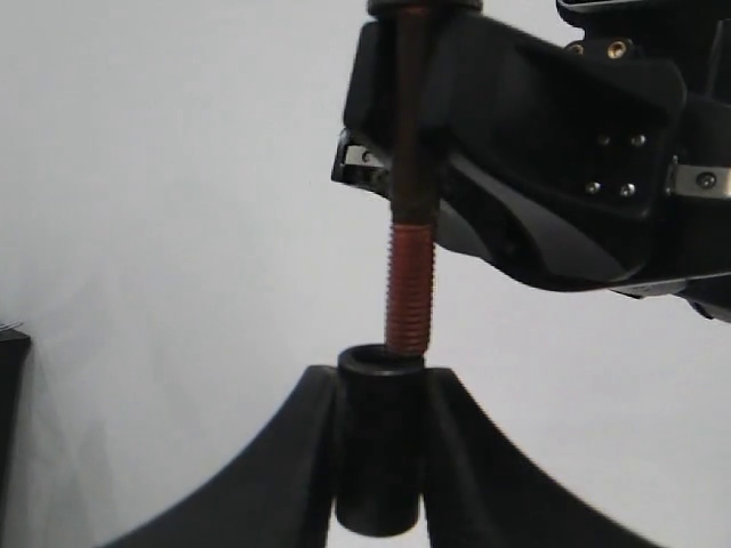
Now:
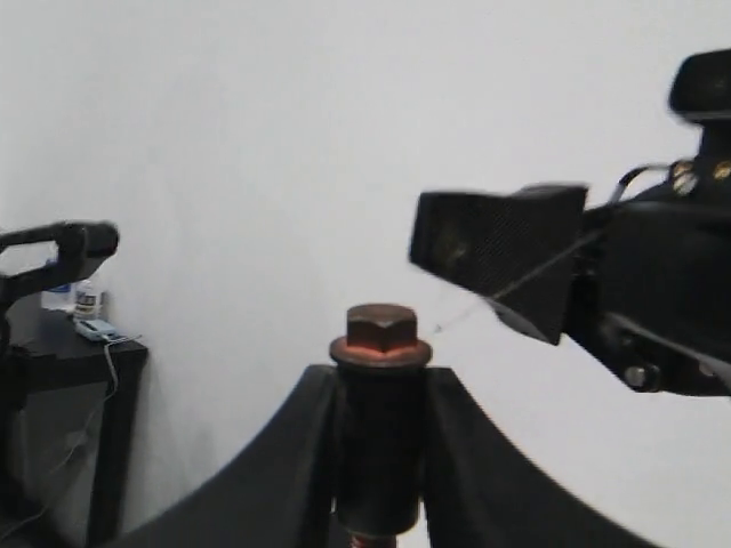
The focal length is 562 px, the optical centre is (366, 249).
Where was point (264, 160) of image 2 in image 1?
[157, 132]
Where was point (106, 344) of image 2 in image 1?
out of view
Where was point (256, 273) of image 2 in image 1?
[150, 253]
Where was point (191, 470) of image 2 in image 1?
[81, 466]
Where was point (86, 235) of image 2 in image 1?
out of view
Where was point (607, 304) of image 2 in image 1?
moved
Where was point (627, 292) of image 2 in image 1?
moved
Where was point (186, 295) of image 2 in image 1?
[73, 278]
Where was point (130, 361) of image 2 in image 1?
[10, 352]
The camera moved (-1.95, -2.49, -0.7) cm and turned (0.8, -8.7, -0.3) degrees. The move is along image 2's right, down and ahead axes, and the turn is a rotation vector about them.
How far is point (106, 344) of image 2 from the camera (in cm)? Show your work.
Same point in image 1: out of view, so can't triangulate
Estimated depth ≈ 121.3 cm
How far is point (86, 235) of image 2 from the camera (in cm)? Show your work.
Same point in image 1: out of view, so can't triangulate
Estimated depth ≈ 87.4 cm
